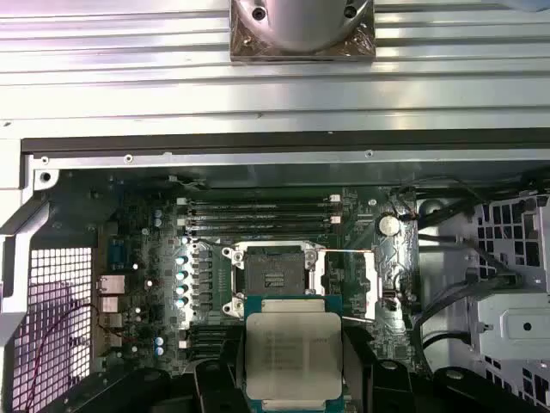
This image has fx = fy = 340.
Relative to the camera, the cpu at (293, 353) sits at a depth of 6.0in.
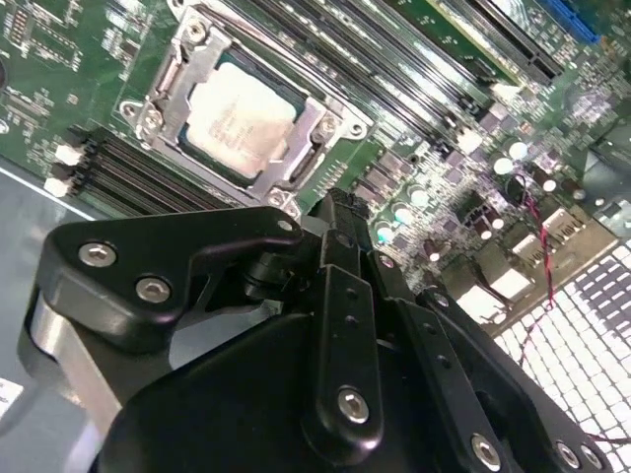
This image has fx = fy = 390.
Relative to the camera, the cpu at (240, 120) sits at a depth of 7.0in.
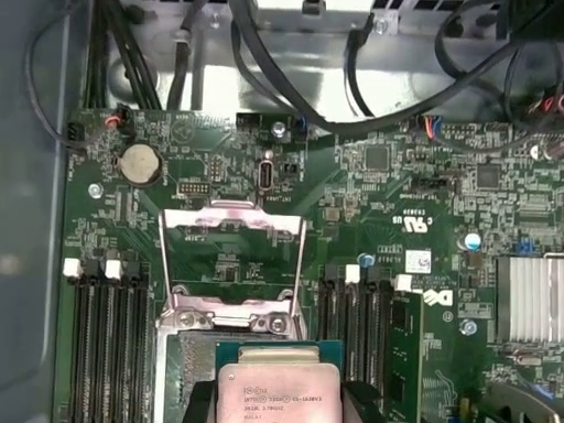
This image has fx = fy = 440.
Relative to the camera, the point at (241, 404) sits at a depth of 5.8in.
